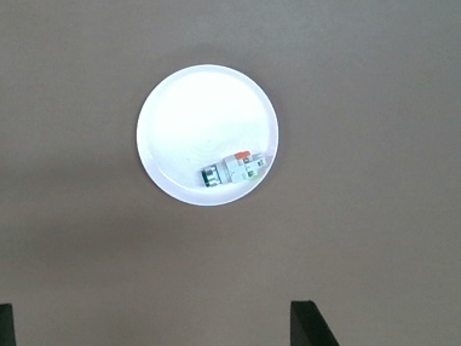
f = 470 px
Q1. How wide should I open the fingers to get around the white plate (centimetres)? Format: JSON
A1. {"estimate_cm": 18.4}

